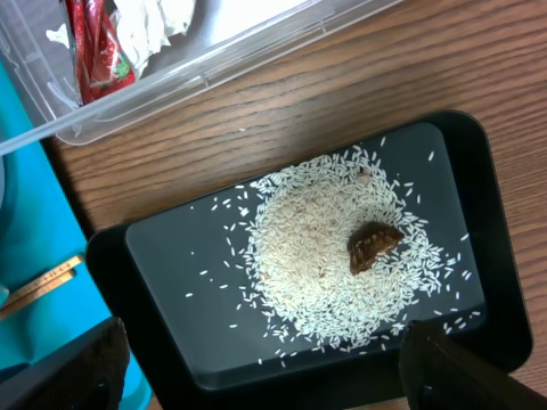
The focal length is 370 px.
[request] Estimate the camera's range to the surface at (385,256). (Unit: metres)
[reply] Somewhere near 0.280 m.
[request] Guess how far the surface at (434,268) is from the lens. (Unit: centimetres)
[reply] It's about 27.9 cm away.
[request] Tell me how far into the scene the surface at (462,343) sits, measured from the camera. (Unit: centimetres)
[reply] That's 28.9 cm.
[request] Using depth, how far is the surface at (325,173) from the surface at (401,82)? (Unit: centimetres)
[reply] Looks like 7.9 cm.
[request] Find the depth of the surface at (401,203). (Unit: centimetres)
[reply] The depth is 26.7 cm.
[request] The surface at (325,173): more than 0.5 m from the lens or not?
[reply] No.
